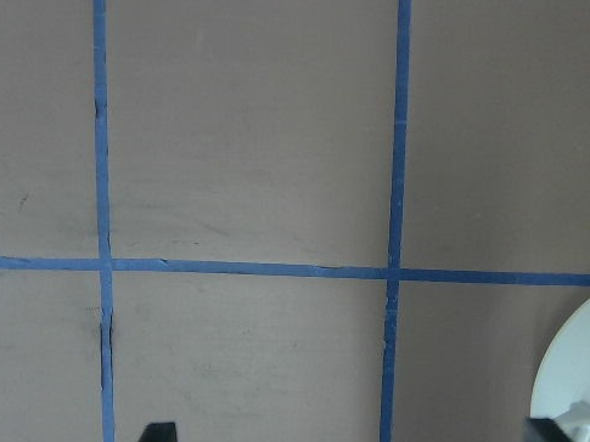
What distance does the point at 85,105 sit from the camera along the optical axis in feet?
1.513

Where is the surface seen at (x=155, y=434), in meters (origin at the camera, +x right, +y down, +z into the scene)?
(-0.034, 0.052, 0.138)

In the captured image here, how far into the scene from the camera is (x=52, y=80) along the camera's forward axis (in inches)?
18.16

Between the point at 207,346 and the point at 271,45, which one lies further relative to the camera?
the point at 207,346

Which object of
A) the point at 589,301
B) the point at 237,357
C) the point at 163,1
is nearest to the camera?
the point at 589,301

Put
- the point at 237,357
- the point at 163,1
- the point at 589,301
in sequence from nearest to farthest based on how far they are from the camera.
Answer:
the point at 589,301 < the point at 163,1 < the point at 237,357

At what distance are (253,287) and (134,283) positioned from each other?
3.99 inches

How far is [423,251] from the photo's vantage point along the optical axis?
1.482 ft

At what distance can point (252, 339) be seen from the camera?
0.472 meters

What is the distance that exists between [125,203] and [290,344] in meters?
0.180

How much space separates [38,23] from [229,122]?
0.173m

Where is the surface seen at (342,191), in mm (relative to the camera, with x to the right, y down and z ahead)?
(38, -24, 452)

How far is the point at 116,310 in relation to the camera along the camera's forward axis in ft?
1.574

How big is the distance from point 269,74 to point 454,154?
0.159m

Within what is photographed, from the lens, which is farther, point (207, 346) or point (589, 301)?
point (207, 346)

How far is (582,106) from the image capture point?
1.405ft

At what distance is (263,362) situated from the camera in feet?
1.555

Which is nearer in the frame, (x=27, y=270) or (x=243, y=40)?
(x=243, y=40)

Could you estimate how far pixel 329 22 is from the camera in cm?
43.7

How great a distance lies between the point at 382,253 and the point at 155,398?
9.16 inches

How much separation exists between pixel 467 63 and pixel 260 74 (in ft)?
0.526

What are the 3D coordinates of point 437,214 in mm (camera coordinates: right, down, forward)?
(114, -5, 448)

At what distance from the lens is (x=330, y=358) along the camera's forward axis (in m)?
0.469
